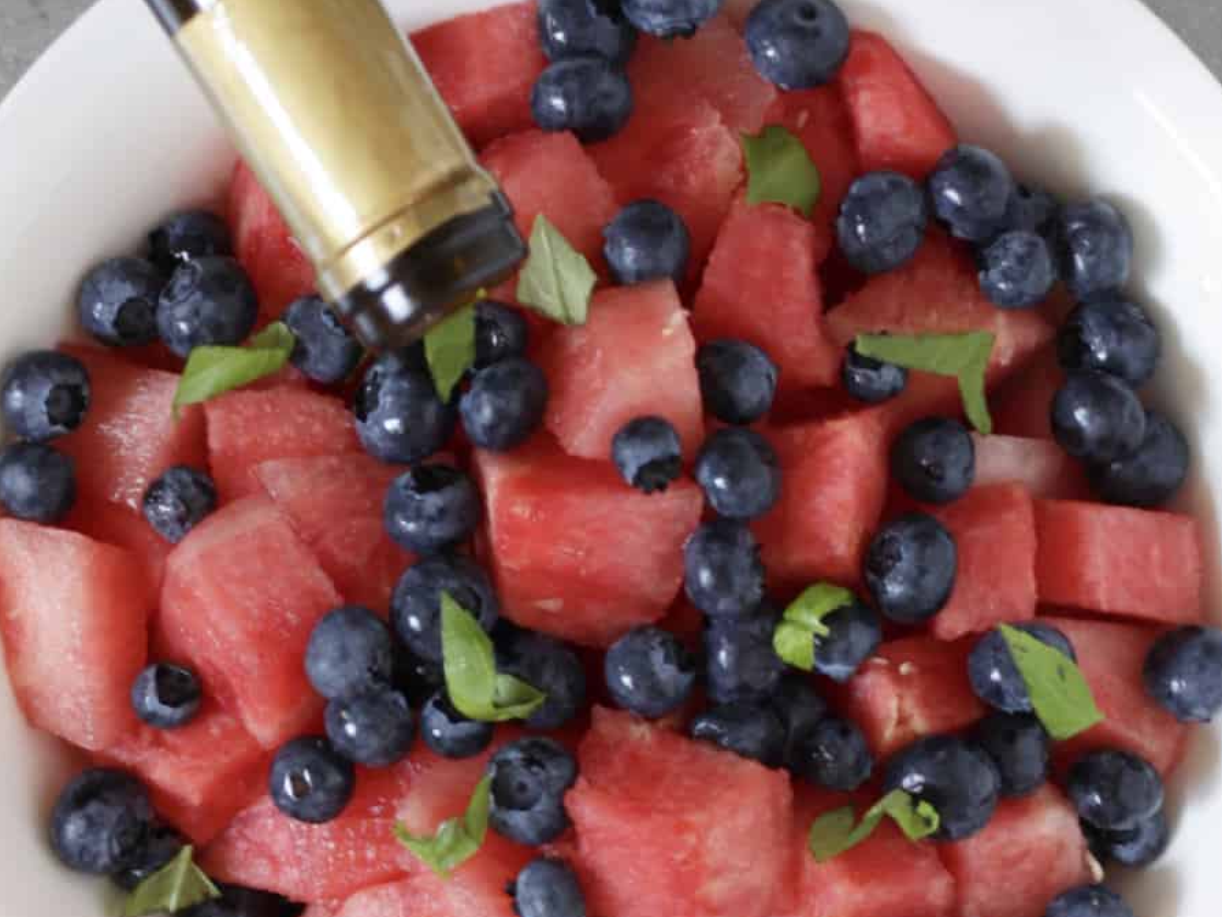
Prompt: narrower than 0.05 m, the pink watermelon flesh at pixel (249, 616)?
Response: yes

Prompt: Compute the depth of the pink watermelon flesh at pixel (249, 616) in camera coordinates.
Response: 0.448 m

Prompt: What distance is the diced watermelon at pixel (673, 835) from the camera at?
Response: 0.437 m

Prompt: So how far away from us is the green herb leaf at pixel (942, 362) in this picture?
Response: 0.449 m

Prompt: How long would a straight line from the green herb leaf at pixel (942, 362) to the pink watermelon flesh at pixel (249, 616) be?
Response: 0.116 m

